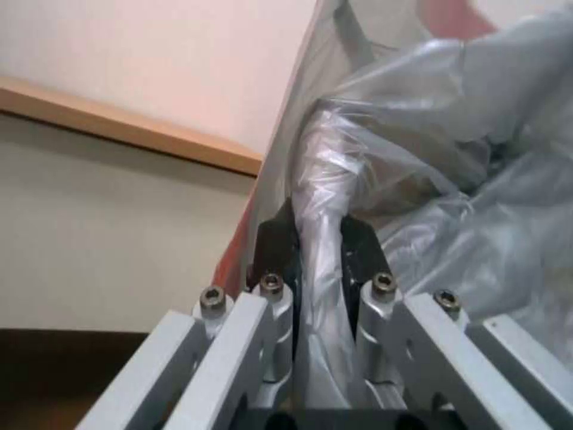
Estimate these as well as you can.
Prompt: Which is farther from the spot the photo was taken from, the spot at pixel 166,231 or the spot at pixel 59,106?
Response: the spot at pixel 166,231

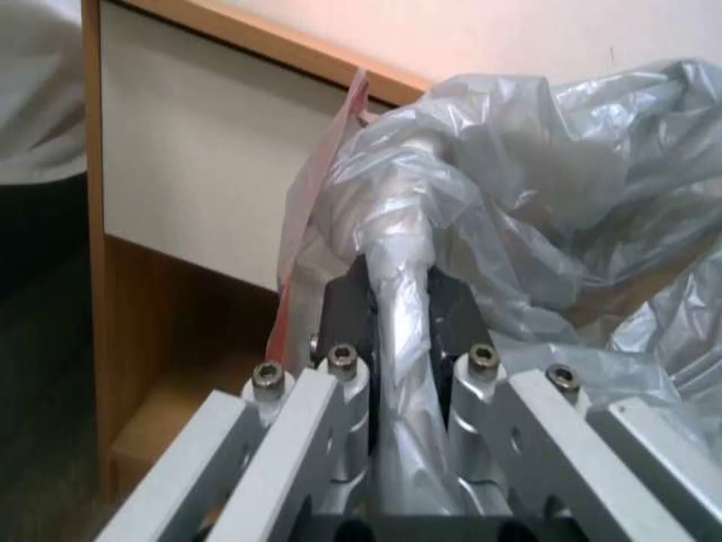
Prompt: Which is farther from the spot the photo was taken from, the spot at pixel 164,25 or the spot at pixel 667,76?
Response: the spot at pixel 164,25

